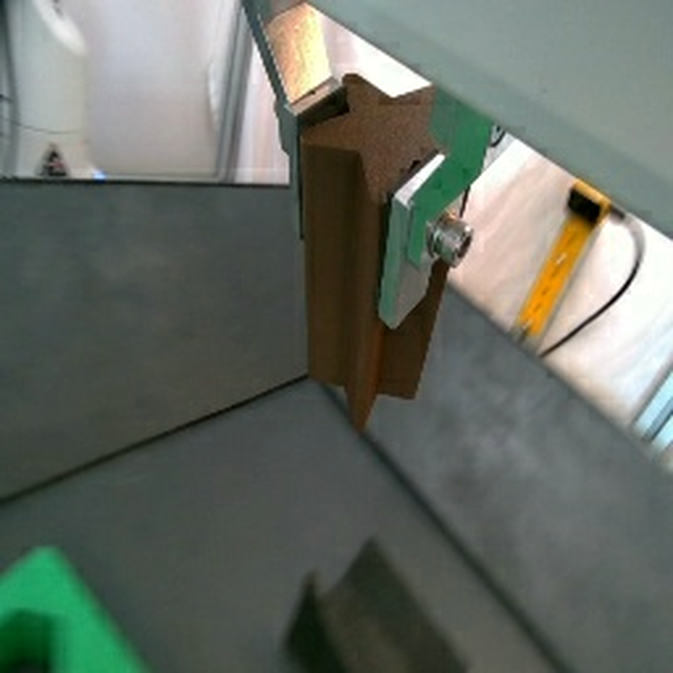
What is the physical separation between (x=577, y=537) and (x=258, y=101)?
0.882m

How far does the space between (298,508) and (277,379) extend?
0.150m

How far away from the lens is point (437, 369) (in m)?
0.561

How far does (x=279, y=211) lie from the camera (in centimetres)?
57.6

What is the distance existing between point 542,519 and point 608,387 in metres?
0.195

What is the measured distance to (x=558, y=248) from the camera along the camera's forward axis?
551 millimetres

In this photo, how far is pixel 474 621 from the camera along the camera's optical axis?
422 mm

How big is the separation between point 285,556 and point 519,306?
43.2cm

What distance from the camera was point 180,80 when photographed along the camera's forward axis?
935mm

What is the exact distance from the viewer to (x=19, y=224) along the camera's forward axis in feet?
1.212

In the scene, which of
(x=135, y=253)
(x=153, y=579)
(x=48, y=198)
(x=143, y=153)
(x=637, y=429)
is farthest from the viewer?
(x=143, y=153)

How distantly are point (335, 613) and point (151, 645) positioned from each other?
0.155 meters

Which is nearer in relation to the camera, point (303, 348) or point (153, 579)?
point (153, 579)

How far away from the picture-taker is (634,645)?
41.4 cm

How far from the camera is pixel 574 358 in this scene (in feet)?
1.923

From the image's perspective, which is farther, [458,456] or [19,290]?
[458,456]

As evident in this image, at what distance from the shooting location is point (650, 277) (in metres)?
0.519

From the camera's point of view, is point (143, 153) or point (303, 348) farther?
point (143, 153)

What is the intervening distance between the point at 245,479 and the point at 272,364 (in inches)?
5.37

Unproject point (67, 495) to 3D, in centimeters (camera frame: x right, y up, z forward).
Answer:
(-24.1, -10.8, 37.6)

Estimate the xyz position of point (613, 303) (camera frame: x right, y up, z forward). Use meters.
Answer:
(0.384, 0.036, 0.549)

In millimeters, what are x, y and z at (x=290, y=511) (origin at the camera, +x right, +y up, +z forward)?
(-41, -138, 441)

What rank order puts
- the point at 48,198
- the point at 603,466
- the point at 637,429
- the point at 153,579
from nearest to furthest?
1. the point at 153,579
2. the point at 48,198
3. the point at 603,466
4. the point at 637,429
